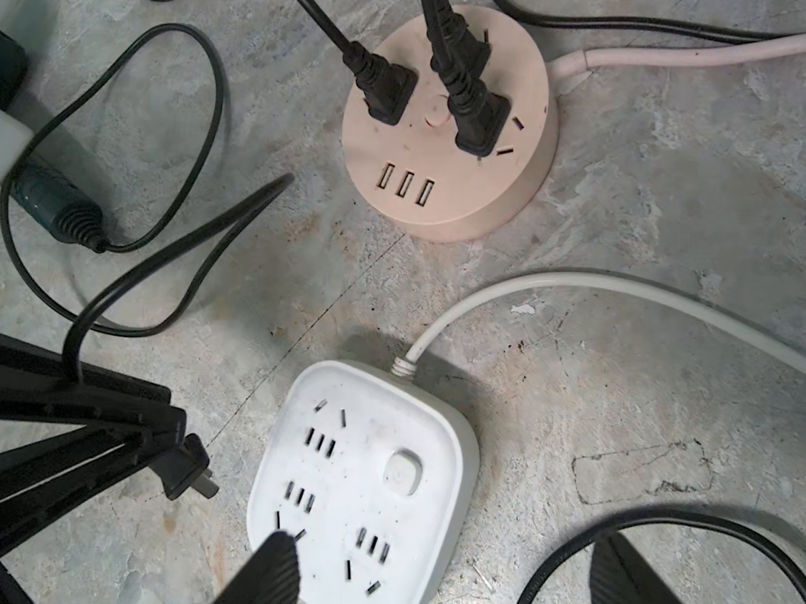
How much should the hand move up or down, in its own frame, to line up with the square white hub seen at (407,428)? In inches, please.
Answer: Go 2.4 inches down.
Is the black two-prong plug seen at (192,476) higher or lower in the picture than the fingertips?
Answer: The black two-prong plug seen at (192,476) is higher in the picture.
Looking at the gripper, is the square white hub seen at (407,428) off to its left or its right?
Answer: Left, that's it.
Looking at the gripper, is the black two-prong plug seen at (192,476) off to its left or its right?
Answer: Left, that's it.
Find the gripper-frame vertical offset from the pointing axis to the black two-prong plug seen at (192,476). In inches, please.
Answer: The gripper should go 2.7 inches down.
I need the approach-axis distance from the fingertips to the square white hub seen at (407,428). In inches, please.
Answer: 4.1 inches along the approach axis.
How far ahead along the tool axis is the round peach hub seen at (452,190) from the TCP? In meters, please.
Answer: Approx. 0.162 meters.
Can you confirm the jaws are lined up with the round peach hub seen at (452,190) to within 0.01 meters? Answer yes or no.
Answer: No.
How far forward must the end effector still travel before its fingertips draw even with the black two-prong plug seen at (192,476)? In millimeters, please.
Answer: Around 85 millimeters to go.
